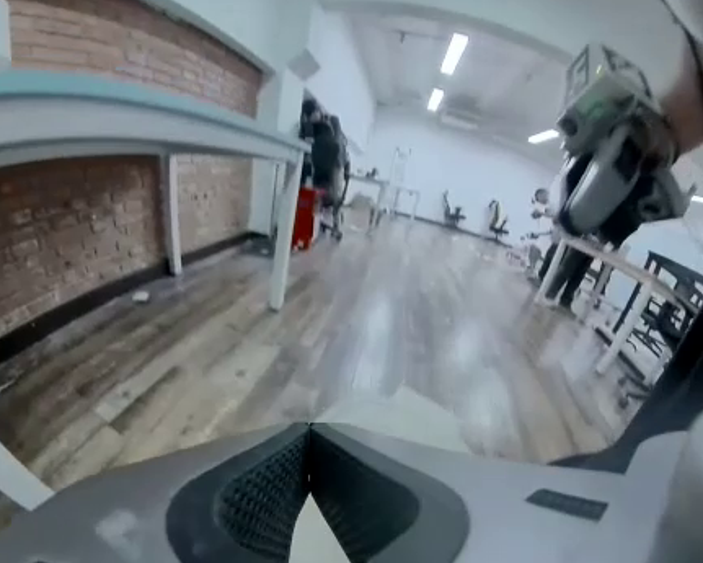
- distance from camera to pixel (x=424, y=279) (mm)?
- ~2147 mm
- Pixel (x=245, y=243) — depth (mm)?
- ~1985 mm
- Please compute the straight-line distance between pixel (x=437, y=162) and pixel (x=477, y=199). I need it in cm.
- ~132.9 cm
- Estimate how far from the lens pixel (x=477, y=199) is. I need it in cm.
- ~596.2 cm
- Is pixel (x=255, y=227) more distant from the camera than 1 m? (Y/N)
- Y
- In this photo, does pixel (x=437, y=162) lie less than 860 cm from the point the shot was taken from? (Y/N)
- Y
